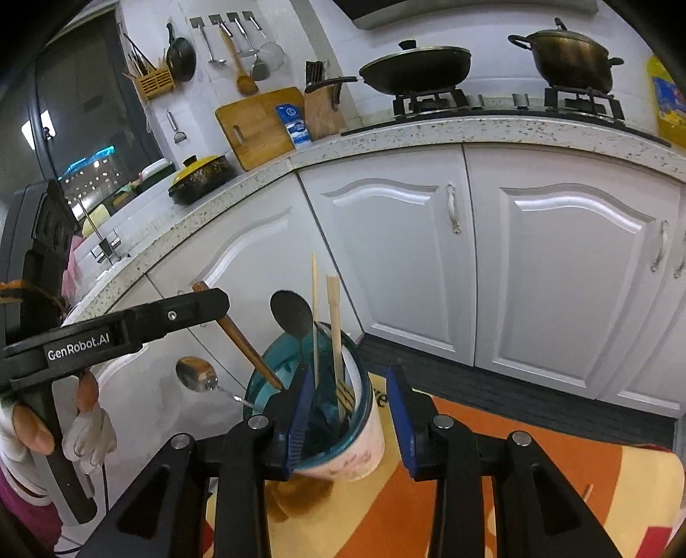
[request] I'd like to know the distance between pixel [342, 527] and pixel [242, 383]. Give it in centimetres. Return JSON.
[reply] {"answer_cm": 54.2}
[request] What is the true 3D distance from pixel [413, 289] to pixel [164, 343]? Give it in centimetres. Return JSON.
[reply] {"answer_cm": 64.8}
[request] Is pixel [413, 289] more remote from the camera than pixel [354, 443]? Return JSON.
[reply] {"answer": true}
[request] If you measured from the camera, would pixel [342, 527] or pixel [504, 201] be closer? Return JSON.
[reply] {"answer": "pixel [342, 527]"}
